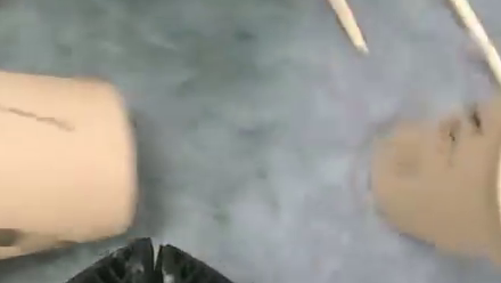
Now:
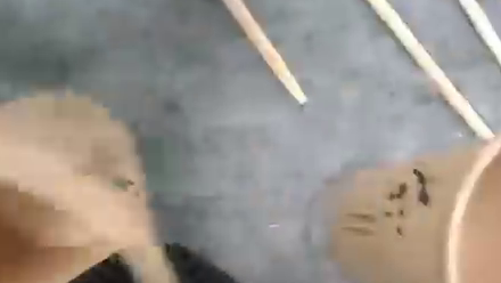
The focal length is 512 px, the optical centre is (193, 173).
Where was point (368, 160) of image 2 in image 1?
[414, 110]
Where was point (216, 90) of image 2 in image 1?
[286, 27]
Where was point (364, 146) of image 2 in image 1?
[412, 97]
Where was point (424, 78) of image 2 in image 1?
[471, 41]
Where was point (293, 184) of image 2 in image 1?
[345, 123]
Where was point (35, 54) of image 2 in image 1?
out of view
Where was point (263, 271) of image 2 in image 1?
[310, 200]
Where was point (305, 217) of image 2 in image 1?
[353, 155]
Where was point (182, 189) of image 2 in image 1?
[246, 115]
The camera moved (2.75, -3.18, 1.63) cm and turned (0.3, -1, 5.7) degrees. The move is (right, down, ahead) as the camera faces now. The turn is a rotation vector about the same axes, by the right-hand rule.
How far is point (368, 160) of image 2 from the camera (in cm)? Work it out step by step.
Same point in image 1: (414, 110)
Lens distortion: small
Corrected for the turn = (414, 110) rotated by (-0.3, 1, -5.7) degrees = (417, 90)
Parallax in y = 90 − 160 = -70 px
Pixels from centre = 90 − 173 = -83 px
Depth = (focal length × move down − pixels from centre × move ahead) ÷ parallax = (512 × (-3.18) − (-83) × 1.63) ÷ (-70) = (-1628.16 − (-135.29)) ÷ (-70) = -1492.87 ÷ (-70) = 21.3 cm
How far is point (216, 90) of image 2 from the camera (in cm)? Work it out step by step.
Same point in image 1: (286, 27)
Lens distortion: small
Corrected for the turn = (286, 27) rotated by (-0.3, 1, -5.7) degrees = (280, 20)
Parallax in y = 20 − 90 = -70 px
Pixels from centre = 20 − 173 = -153 px
Depth = (focal length × move down − pixels from centre × move ahead) ÷ parallax = (512 × (-3.18) − (-153) × 1.63) ÷ (-70) = (-1628.16 − (-249.39)) ÷ (-70) = -1378.77 ÷ (-70) = 19.7 cm
